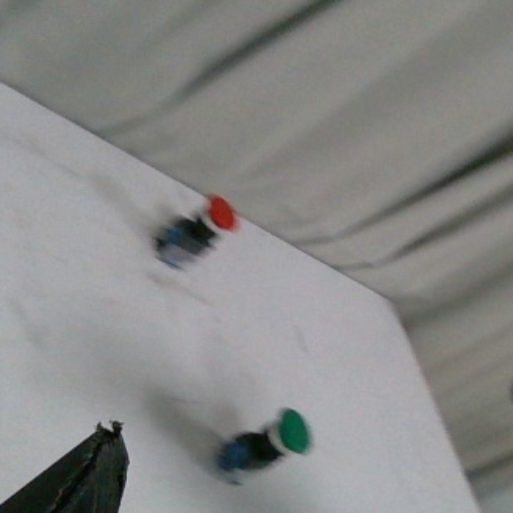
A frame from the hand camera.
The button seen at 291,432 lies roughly 39.0 cm from the fingertips.
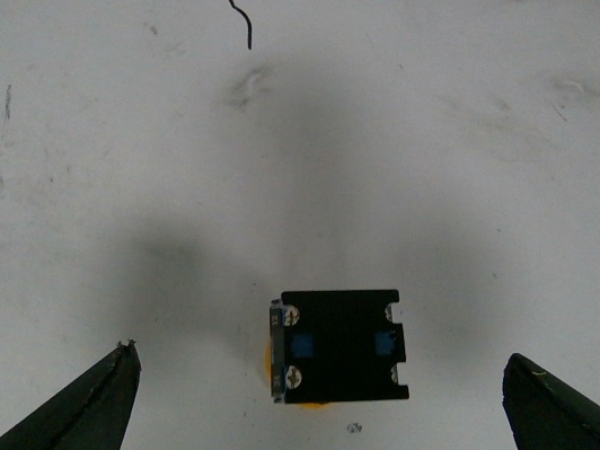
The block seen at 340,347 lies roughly 1.8 cm from the fingertips.
